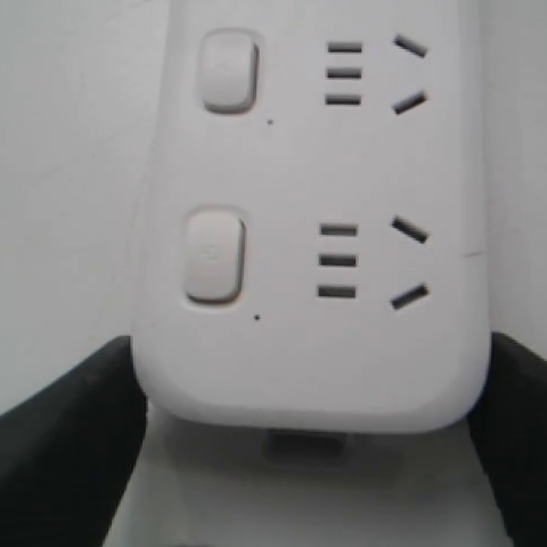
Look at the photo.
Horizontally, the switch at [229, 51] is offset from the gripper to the left.
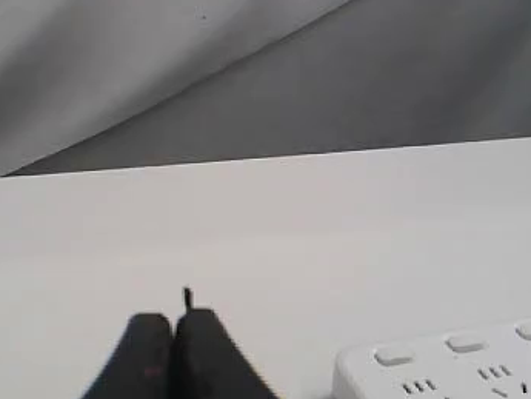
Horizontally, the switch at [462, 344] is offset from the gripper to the right.
